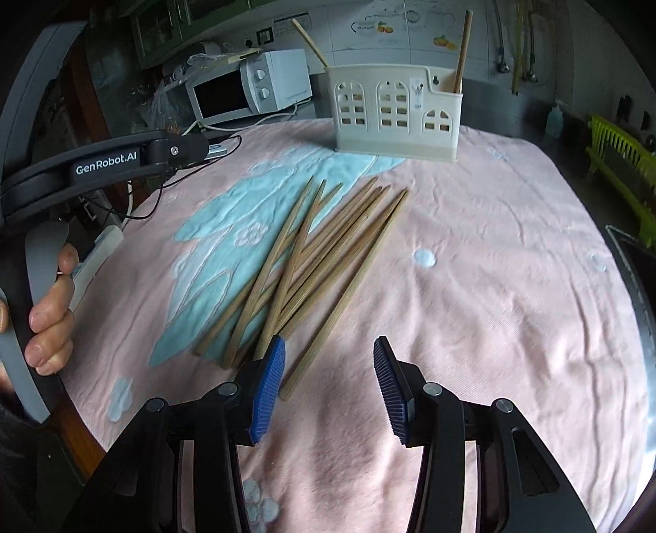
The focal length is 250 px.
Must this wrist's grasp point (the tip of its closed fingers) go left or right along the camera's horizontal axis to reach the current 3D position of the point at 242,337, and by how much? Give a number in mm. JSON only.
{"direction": "left", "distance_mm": 63}

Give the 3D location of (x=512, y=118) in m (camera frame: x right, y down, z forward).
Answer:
(0.779, -0.674, 0.679)

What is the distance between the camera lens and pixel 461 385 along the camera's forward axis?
129 mm

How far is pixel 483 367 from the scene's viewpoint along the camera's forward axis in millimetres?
133

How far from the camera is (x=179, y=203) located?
0.342 meters

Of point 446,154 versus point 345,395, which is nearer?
point 345,395

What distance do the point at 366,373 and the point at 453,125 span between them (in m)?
0.339

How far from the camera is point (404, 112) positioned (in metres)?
0.282

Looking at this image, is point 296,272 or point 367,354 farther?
point 296,272

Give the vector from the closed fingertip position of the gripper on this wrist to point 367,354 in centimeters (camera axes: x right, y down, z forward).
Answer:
(2.5, 1.2, 2.5)

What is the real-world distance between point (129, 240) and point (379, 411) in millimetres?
406

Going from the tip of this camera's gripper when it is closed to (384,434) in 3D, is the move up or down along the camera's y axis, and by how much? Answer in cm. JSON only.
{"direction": "down", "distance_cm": 5.0}

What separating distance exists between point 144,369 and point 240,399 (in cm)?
15.7

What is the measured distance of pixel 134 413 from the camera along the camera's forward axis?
137mm

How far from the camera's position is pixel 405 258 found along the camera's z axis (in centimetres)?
20.3

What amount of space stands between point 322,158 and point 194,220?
0.694ft

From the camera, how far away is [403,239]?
0.219m

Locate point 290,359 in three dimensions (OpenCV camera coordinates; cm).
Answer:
(-2.4, 5.3, 16.0)

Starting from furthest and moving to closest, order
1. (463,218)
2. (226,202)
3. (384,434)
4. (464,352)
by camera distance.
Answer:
(226,202), (463,218), (464,352), (384,434)

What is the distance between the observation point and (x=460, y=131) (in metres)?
0.413

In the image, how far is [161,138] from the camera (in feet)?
0.260

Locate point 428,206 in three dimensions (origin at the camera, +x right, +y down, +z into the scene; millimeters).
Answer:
(107, -78, 246)

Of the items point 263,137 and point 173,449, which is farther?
point 263,137

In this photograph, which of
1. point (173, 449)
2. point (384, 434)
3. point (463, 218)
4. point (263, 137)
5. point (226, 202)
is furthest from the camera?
point (263, 137)

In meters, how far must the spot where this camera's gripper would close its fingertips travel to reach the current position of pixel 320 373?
0.032

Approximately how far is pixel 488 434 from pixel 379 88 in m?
0.373

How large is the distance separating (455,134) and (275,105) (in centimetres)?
69.8
